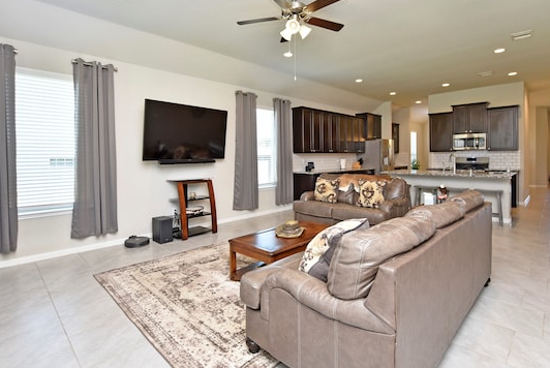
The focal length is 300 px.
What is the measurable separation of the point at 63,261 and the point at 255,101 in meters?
4.33

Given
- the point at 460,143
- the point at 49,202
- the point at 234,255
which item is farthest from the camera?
the point at 460,143

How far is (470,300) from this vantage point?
2.38m

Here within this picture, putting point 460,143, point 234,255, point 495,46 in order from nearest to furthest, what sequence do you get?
point 234,255 < point 495,46 < point 460,143

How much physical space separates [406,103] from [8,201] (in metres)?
10.2

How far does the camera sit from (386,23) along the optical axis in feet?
12.7

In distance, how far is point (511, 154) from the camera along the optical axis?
750 centimetres

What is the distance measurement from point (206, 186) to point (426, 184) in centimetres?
450

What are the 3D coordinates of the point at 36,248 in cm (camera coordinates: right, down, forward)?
(-304, 82, 368)

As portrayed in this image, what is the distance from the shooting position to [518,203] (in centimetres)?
732

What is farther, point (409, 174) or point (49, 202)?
point (409, 174)

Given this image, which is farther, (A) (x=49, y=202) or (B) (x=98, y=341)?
(A) (x=49, y=202)

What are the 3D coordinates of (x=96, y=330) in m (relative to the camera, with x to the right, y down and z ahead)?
(-1.32, 1.08, 2.17)

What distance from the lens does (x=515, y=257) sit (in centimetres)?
376

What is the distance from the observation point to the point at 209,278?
3.09m

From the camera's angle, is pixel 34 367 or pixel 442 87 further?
pixel 442 87

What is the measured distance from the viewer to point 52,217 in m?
3.80

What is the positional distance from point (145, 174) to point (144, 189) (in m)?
0.25

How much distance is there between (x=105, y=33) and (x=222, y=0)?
171 centimetres

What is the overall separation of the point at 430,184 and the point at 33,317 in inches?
259

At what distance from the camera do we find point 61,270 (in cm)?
332

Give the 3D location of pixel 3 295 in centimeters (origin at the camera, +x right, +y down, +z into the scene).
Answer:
(-255, 104, 271)

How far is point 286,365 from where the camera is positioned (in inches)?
66.7
